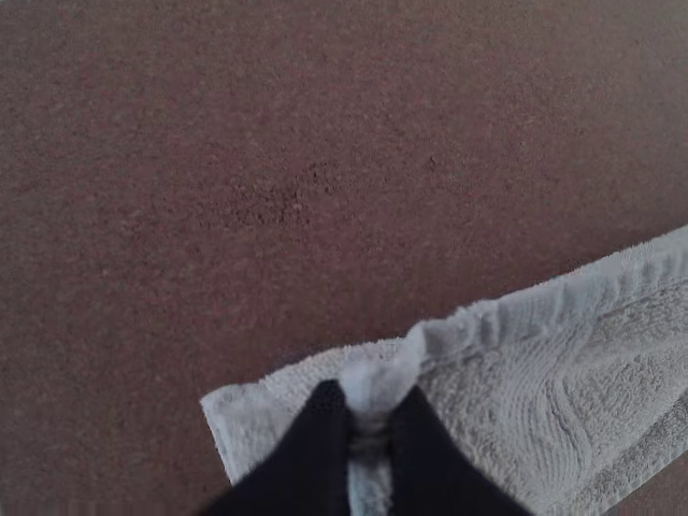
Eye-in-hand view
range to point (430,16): 0.242 m
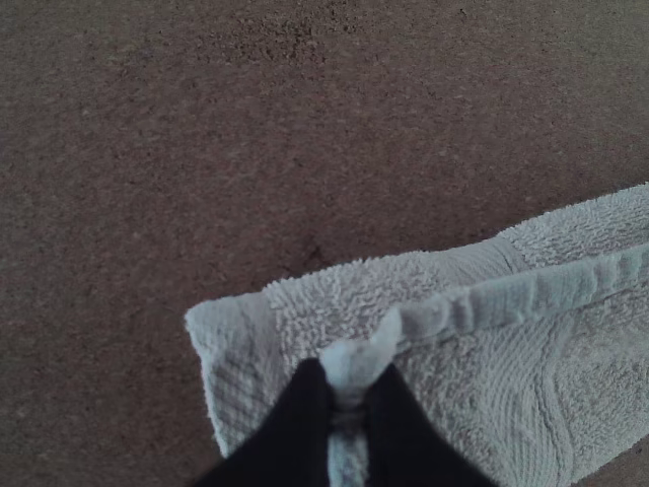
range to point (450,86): 0.171 m
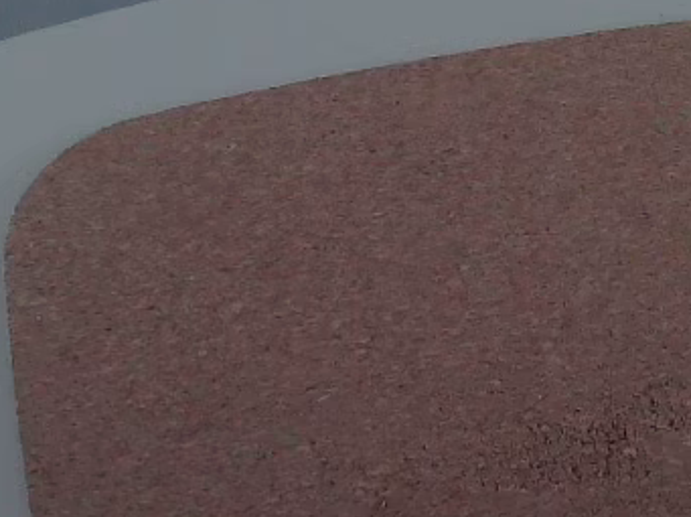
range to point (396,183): 0.283 m
